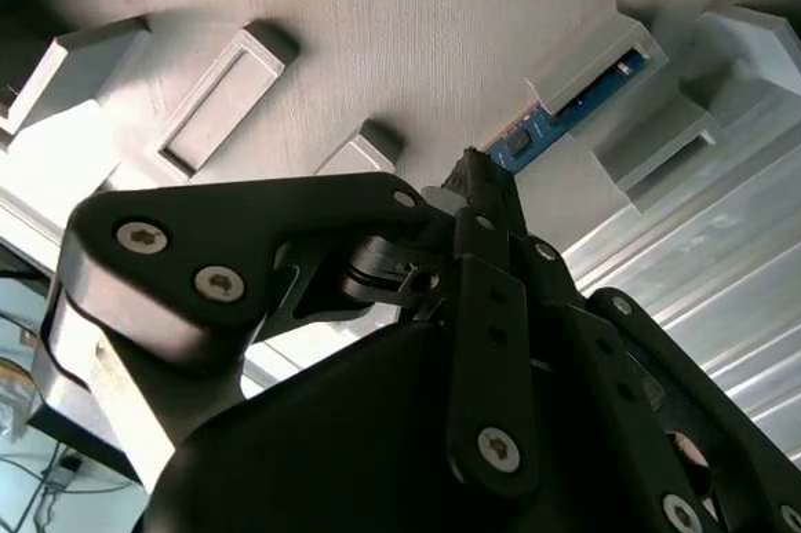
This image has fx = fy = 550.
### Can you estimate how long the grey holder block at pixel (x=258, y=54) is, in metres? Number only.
0.061

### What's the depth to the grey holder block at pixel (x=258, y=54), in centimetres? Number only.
16.8

